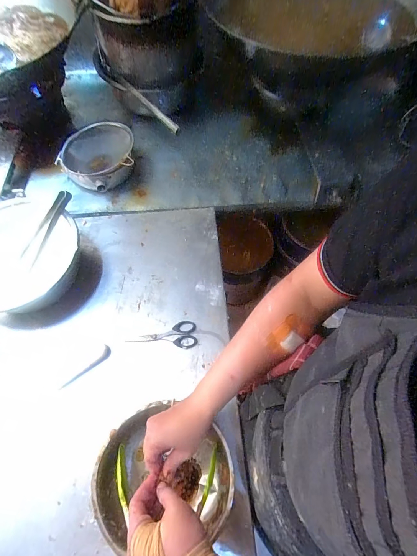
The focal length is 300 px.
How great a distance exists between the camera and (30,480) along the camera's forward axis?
546 mm

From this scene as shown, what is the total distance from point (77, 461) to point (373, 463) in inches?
22.15

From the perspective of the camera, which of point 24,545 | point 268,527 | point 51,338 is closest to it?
point 268,527

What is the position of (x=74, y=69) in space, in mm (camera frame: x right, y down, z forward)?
(-550, -851, 1236)

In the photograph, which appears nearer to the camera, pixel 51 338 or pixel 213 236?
pixel 51 338

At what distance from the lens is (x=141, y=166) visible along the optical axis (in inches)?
35.20

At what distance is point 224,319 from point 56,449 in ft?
1.354

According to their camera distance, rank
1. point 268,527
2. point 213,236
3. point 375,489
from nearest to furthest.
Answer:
point 375,489, point 268,527, point 213,236

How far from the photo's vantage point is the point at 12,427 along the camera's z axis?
23.36 inches

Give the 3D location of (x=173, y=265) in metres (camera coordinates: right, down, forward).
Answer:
(-0.086, -0.031, 0.750)

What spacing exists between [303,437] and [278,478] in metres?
0.114

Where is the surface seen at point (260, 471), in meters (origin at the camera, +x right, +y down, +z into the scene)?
(0.068, 0.252, 0.394)

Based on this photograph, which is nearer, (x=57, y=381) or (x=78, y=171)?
(x=57, y=381)

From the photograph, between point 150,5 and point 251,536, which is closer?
point 251,536

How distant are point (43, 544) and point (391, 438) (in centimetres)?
62.1

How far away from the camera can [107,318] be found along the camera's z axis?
2.266 feet

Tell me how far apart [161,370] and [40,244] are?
1.348 feet

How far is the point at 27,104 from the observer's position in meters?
0.841

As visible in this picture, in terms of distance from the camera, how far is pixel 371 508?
0.545 feet

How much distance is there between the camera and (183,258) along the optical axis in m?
0.765

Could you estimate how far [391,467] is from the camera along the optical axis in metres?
0.159

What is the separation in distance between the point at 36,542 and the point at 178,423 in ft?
1.137

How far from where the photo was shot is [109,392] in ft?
2.001
